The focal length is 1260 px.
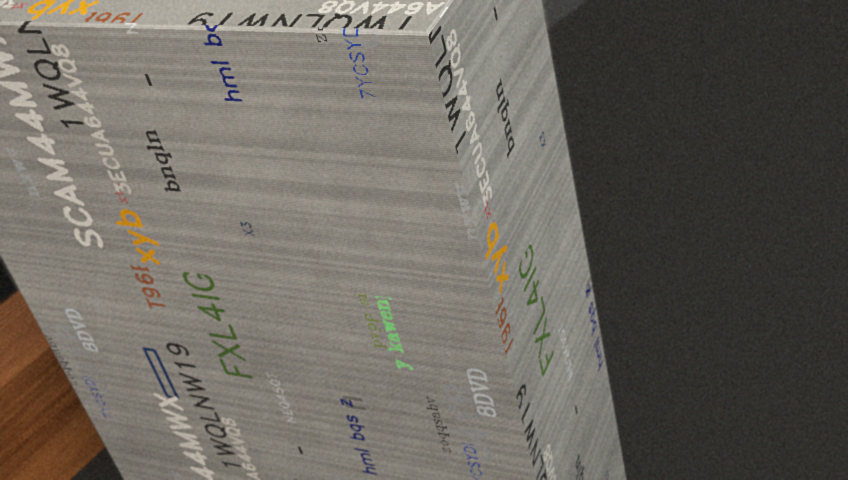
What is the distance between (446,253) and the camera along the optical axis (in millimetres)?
289

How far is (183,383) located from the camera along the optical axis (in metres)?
0.369

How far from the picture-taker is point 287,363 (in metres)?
0.342

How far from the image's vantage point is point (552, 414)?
13.34 inches

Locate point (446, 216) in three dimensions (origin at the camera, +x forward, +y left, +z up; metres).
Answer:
(0.281, -0.005, 0.005)

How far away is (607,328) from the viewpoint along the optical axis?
482mm

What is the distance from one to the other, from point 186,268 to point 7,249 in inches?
2.47

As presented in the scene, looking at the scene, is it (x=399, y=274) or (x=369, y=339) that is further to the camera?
(x=369, y=339)

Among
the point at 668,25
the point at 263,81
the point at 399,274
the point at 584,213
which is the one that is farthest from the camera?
the point at 668,25

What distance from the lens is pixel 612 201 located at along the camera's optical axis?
542 millimetres

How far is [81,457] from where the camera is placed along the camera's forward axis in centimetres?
48.3

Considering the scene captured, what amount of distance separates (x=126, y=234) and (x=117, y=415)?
0.288 feet

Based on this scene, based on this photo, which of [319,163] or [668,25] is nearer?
[319,163]

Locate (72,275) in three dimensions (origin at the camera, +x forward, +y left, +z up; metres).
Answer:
(0.355, 0.099, -0.010)

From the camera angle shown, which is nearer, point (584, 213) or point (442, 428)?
point (442, 428)

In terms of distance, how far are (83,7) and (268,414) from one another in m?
0.130

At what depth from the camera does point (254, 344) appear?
34.2 centimetres

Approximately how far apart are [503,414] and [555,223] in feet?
0.167

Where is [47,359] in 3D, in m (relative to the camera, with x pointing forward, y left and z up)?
(0.459, 0.137, -0.043)

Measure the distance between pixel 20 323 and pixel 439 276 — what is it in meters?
0.237

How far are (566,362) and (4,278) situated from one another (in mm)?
1542

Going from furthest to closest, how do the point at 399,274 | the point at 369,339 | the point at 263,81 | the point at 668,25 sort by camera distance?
the point at 668,25, the point at 369,339, the point at 399,274, the point at 263,81

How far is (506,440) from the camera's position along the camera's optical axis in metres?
0.326
